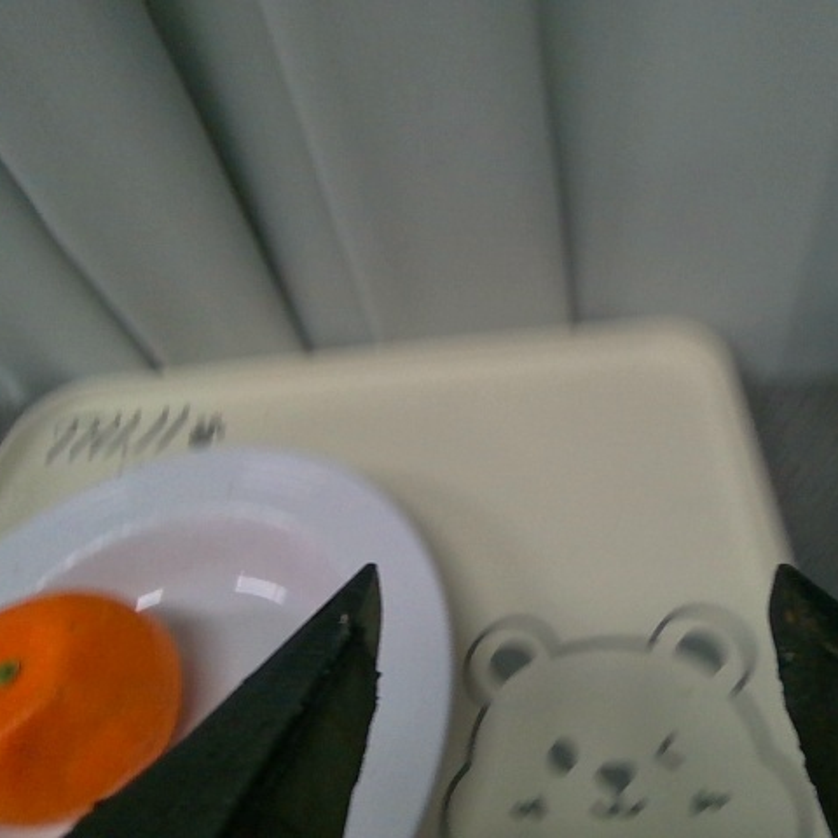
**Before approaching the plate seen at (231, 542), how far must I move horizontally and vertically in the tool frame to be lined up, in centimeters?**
It's 12.5 centimeters left and 12.0 centimeters down.

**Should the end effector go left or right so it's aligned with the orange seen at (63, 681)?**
left

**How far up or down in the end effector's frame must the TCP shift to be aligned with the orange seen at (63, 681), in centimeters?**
It's 11.3 centimeters down in the gripper's frame.

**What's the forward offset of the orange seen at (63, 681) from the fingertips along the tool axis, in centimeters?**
About 7.6 centimeters, forward only.

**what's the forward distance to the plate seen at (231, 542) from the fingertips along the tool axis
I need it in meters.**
Approx. 0.155 meters.

